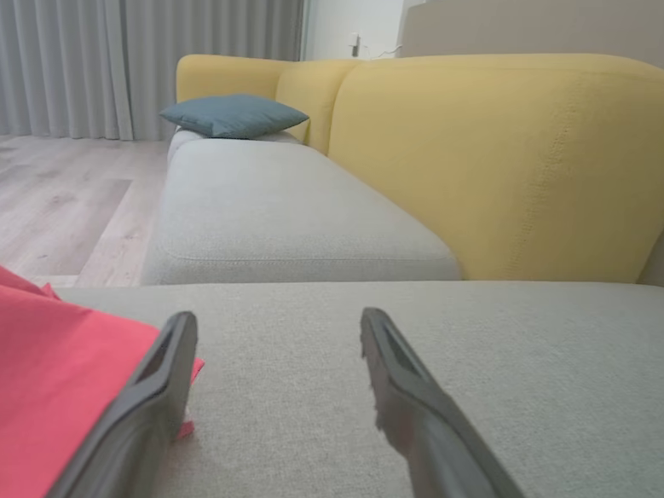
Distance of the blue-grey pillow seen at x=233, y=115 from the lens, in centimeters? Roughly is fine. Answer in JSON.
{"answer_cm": 169}
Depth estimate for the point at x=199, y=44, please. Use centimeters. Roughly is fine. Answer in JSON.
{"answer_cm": 339}
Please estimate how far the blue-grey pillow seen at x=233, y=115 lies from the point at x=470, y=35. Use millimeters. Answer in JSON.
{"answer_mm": 876}
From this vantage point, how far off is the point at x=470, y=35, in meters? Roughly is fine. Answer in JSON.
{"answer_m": 1.43}
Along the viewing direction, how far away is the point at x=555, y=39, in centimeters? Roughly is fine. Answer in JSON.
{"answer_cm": 110}
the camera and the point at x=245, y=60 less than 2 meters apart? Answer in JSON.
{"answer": false}
